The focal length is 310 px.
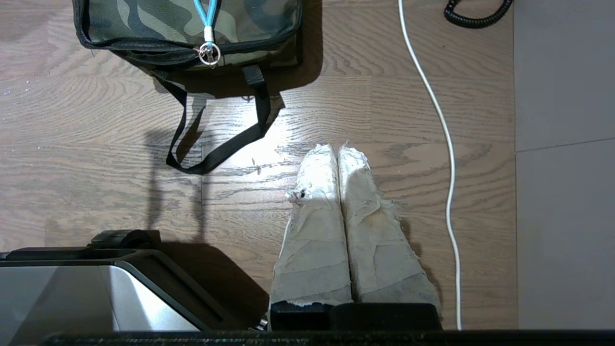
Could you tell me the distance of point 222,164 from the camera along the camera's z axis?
599mm

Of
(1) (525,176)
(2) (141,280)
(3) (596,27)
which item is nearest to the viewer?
(2) (141,280)

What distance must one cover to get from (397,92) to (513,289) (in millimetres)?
442

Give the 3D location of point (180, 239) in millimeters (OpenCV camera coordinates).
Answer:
(-249, 128, 601)

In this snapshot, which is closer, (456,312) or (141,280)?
(141,280)

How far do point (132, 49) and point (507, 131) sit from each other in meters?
0.663

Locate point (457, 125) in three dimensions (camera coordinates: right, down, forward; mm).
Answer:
(290, -94, 587)

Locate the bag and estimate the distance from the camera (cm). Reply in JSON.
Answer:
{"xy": [187, 24], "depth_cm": 44.1}

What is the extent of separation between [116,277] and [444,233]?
0.537 meters

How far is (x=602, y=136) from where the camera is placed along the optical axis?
403mm

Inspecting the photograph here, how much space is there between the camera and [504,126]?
1.922 ft

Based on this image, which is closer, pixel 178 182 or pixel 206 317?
pixel 206 317

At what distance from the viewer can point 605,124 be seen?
15.69 inches

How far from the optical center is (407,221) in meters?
0.587

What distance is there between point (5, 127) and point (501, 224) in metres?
1.002

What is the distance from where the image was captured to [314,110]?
0.595 meters

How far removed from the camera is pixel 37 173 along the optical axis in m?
0.609

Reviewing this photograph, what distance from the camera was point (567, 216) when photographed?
46.0cm
